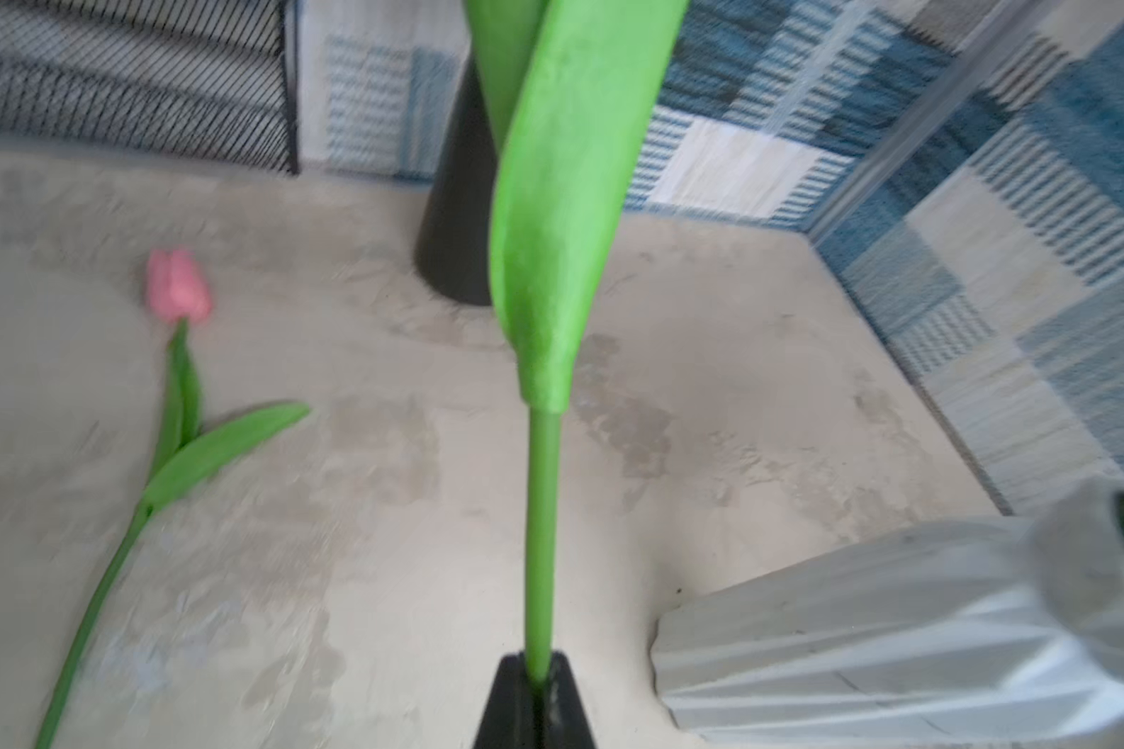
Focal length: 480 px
Does the green stem located at (546, 423) or the pink tulip sit farther from the camera?
=> the pink tulip
What's the range from the camera to the broad leaf located at (239, 435)?
=> 0.288 m
Is the pink tulip's width bigger than 0.05 m?
=> nope
